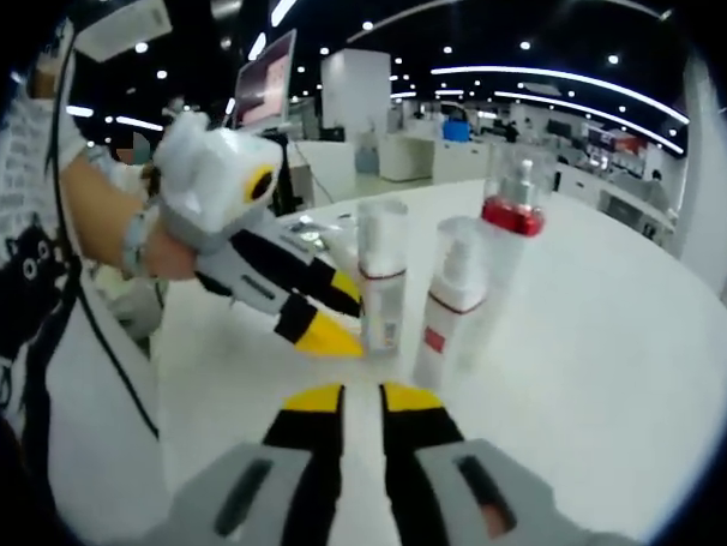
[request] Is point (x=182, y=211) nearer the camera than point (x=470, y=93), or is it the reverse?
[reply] Point (x=182, y=211).
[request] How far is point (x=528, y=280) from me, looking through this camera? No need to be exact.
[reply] 28cm.
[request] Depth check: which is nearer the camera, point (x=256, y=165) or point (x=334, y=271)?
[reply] Point (x=256, y=165).
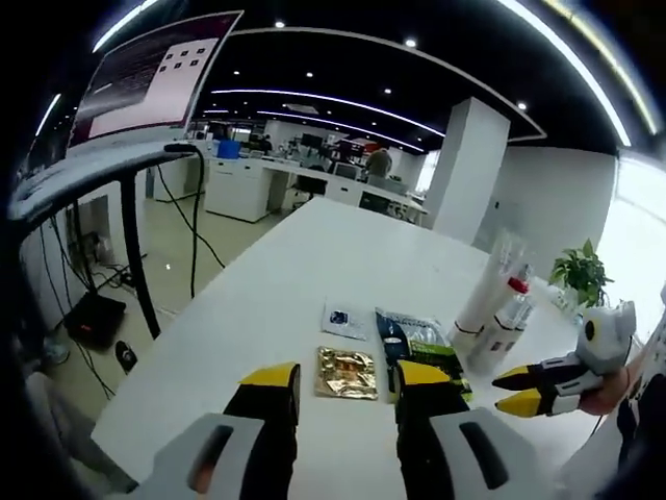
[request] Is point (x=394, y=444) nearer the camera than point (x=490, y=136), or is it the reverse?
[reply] Point (x=394, y=444).
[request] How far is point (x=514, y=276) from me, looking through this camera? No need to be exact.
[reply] 24cm.
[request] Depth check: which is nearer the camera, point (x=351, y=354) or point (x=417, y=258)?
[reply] Point (x=351, y=354).
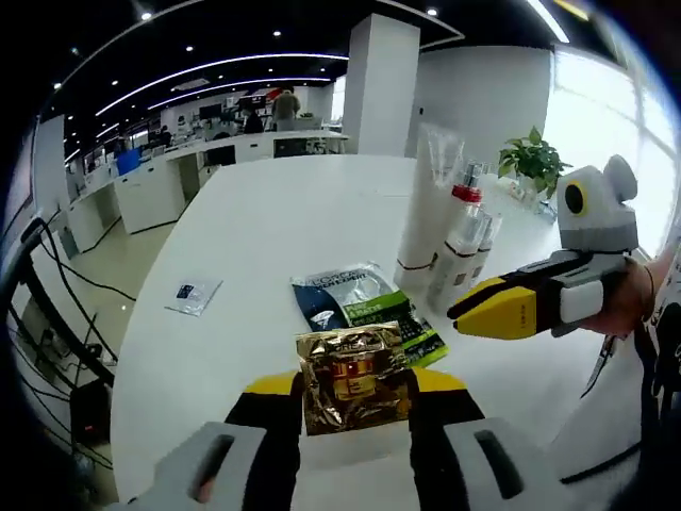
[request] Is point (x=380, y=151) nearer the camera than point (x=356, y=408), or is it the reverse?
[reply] Point (x=356, y=408).
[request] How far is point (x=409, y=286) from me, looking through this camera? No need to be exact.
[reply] 26cm.
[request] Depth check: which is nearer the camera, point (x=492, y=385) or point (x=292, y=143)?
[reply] Point (x=492, y=385).
